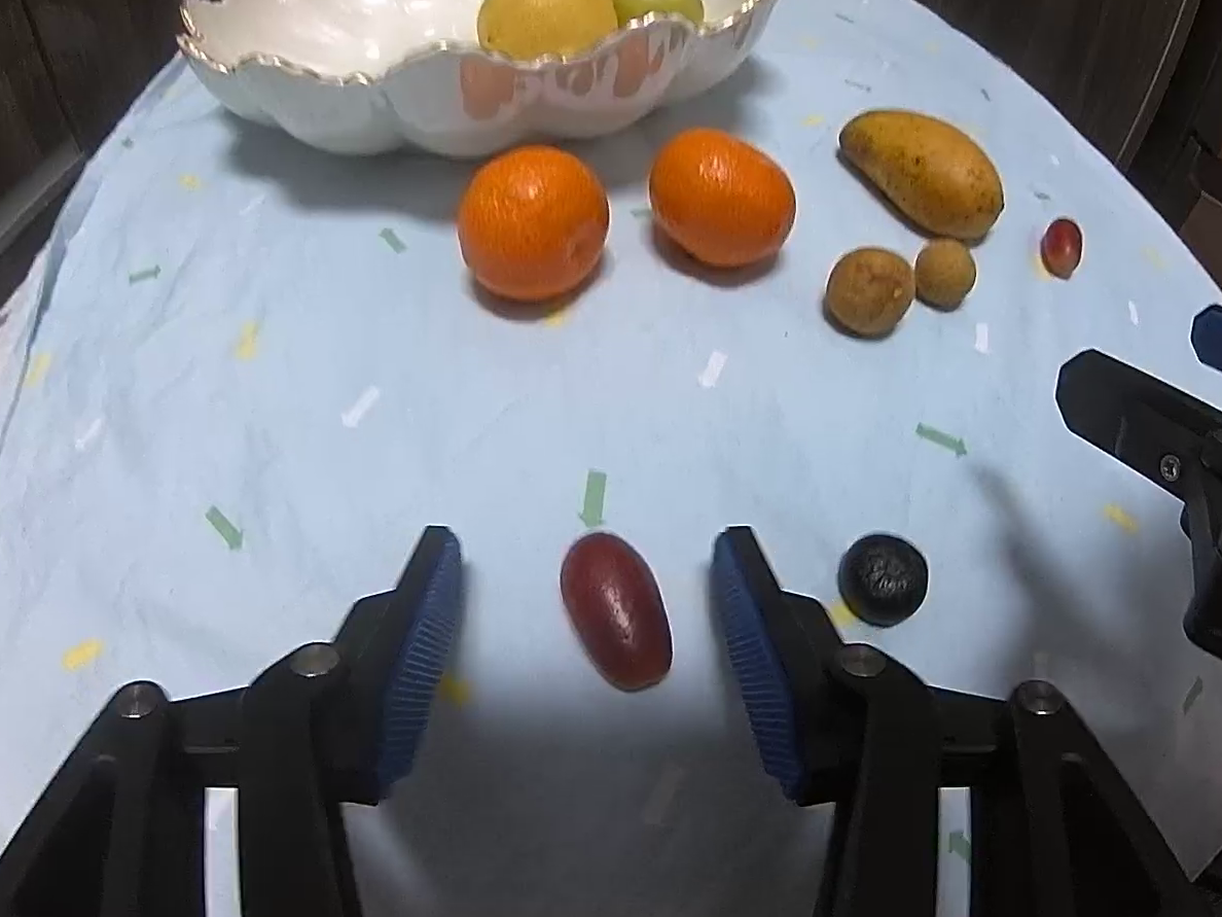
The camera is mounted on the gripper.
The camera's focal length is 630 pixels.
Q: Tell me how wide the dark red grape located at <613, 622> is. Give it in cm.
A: 1.9 cm
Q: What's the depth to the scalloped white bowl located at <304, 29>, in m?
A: 0.277 m
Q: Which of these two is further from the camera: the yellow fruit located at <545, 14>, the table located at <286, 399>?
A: the yellow fruit
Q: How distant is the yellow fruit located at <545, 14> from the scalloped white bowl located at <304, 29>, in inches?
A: 6.0 in
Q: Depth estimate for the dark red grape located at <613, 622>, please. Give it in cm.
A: 11.4 cm
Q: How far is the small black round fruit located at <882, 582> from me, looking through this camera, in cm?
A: 12.3 cm
